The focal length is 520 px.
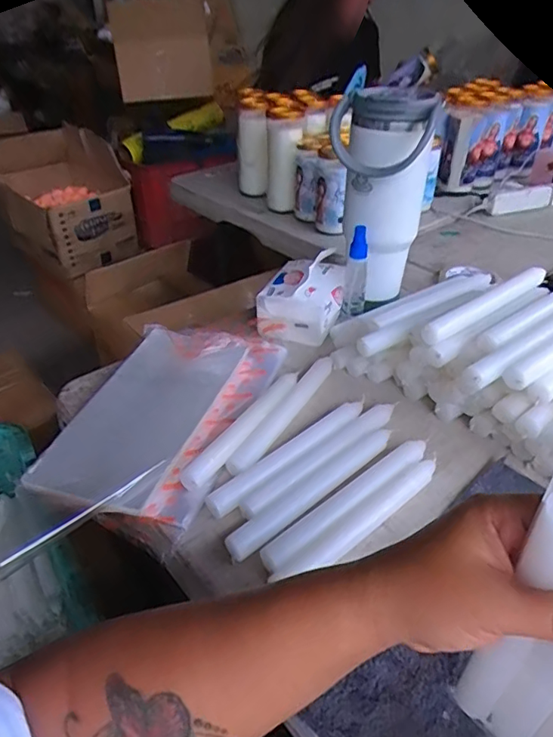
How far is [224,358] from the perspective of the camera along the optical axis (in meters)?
0.611

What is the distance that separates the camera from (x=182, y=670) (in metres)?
0.261

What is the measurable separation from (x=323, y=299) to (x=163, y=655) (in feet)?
1.567

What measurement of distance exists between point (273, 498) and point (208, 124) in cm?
195.5

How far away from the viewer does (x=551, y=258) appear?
0.901 metres

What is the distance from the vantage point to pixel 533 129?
1180mm

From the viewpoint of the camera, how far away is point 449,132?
1082 mm

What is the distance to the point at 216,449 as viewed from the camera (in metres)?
0.490

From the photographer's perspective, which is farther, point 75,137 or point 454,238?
point 75,137

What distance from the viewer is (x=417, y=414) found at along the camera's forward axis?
1.869ft

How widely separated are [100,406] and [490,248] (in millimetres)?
729

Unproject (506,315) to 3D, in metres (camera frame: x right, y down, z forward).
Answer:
(0.234, -0.054, 0.533)

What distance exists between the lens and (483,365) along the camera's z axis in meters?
0.459

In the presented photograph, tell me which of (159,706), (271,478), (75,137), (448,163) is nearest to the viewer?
(159,706)

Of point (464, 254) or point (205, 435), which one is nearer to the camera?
point (205, 435)

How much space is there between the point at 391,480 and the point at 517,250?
25.01 inches

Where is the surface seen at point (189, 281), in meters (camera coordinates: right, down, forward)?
(-0.245, -0.247, 1.482)

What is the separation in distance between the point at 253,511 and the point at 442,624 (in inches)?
9.17

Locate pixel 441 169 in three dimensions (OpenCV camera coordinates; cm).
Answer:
(35.1, -42.4, 111.5)

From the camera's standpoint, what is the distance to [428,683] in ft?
1.134

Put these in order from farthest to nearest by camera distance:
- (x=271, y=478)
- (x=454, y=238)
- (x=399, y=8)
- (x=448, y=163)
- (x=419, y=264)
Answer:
(x=399, y=8) > (x=448, y=163) > (x=454, y=238) > (x=419, y=264) > (x=271, y=478)

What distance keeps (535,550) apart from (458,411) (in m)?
0.343

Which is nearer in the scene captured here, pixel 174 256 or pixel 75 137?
pixel 174 256
